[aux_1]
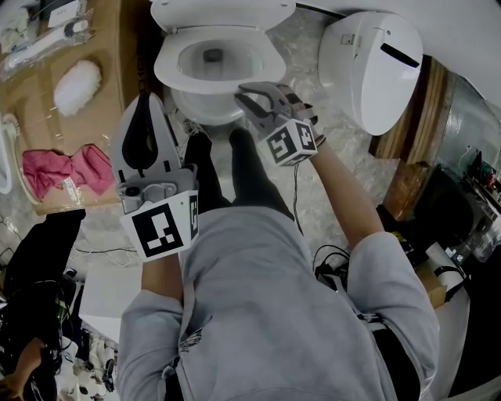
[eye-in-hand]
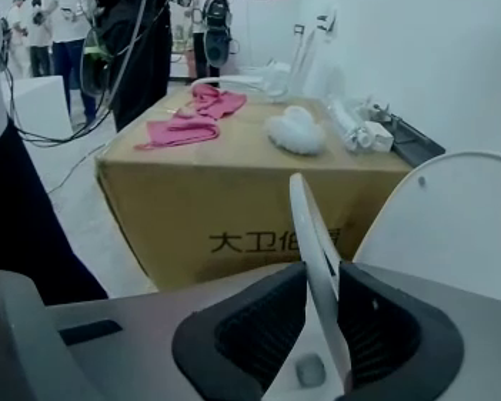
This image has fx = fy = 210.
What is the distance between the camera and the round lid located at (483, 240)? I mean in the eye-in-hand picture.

About 16.7 centimeters

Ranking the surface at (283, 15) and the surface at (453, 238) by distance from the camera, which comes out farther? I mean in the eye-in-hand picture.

The surface at (283, 15)

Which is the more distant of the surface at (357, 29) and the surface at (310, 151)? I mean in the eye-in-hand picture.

The surface at (357, 29)

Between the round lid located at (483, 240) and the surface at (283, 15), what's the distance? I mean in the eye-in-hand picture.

About 352.7 centimeters

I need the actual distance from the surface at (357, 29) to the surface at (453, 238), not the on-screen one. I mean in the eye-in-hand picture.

About 114.4 centimeters

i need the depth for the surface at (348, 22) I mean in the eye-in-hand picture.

About 88.6 centimeters

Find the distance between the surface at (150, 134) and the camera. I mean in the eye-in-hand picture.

About 49.1 centimeters

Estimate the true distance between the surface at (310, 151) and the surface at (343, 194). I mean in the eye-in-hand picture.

About 12.4 centimeters

